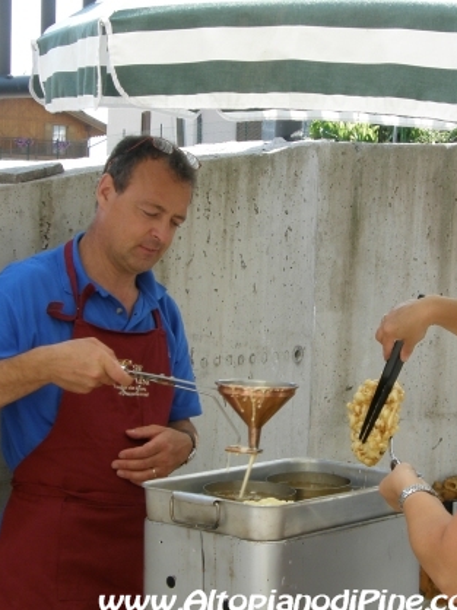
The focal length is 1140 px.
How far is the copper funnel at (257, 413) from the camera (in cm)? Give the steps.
Edges: (216, 388), (297, 388)
Physical size: about 20.2 cm
Size in the image = 297 - 216 = 81 px
Depth = focal length * physical size / size in the image = 1140 * 20.2 / 81 = 284.3 cm
